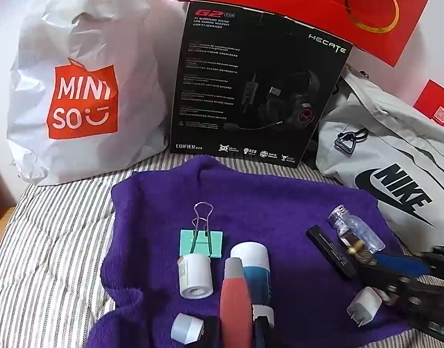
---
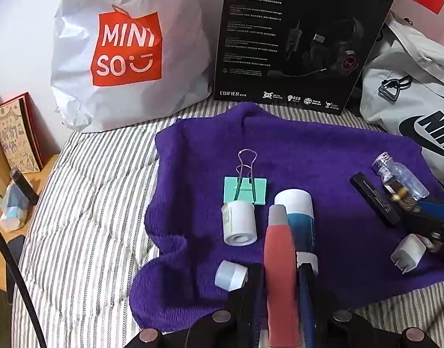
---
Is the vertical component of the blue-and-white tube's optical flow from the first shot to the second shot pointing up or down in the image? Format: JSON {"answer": "up"}
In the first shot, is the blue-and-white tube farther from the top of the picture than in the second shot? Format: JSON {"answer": "yes"}
